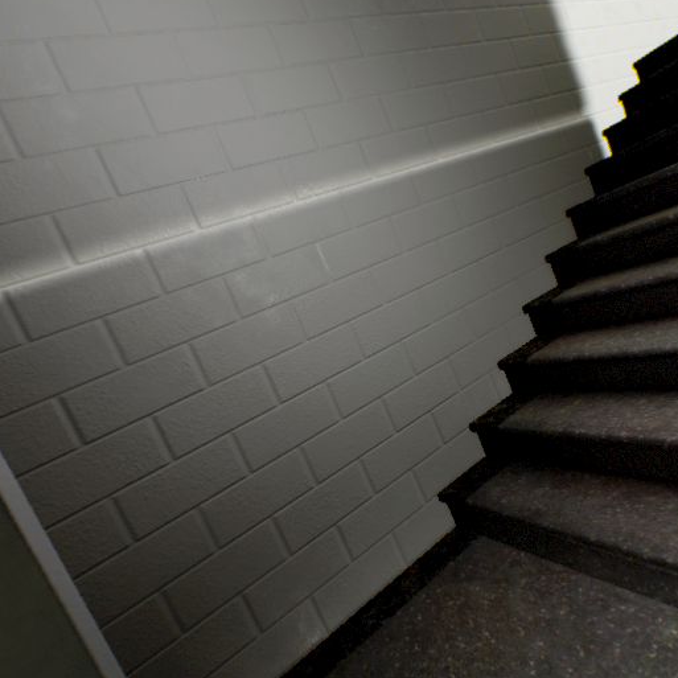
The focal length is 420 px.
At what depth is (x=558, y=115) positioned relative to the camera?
252cm

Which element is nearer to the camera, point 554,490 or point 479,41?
point 554,490

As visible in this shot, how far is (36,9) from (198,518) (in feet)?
5.41

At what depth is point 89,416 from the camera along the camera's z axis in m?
1.23

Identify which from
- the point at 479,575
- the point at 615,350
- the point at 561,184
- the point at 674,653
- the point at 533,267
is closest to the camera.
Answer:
the point at 674,653

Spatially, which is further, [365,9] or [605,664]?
[365,9]

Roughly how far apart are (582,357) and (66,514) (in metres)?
1.87

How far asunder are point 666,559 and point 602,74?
9.57ft

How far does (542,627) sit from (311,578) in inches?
29.5

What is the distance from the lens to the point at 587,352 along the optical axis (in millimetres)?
1681

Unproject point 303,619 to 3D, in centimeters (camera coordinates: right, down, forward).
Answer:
(-13, 100, 145)

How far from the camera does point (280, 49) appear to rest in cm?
171

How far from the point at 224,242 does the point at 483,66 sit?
67.8 inches

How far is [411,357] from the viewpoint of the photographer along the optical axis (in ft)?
5.97

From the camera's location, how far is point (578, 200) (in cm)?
252

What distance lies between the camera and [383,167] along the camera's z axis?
1880mm

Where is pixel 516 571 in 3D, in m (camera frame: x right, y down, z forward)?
(0.61, 0.81, 1.43)

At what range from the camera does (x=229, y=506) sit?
4.53 feet

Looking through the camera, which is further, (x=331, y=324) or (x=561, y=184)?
(x=561, y=184)

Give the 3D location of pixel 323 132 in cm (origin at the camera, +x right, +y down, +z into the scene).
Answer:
(-7, -82, 175)

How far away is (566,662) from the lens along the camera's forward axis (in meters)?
1.07

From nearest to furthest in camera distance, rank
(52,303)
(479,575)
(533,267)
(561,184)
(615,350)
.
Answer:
(52,303) < (479,575) < (615,350) < (533,267) < (561,184)

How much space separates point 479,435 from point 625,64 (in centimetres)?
275
